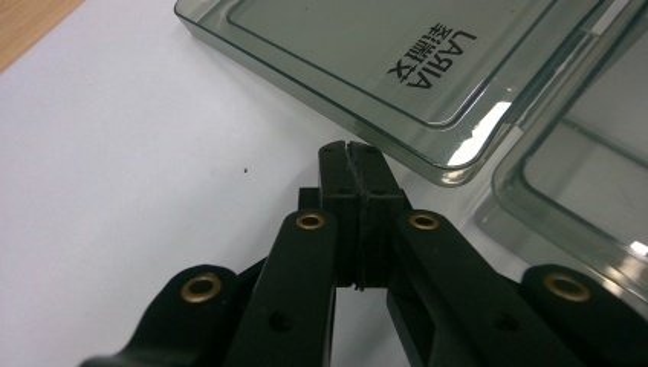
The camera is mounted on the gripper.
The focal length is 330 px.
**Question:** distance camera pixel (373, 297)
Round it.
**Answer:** ~9 cm

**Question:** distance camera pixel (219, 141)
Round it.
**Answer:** ~13 cm

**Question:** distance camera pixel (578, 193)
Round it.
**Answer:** ~10 cm

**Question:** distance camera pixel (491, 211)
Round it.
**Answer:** ~10 cm

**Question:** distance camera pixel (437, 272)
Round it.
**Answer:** ~6 cm

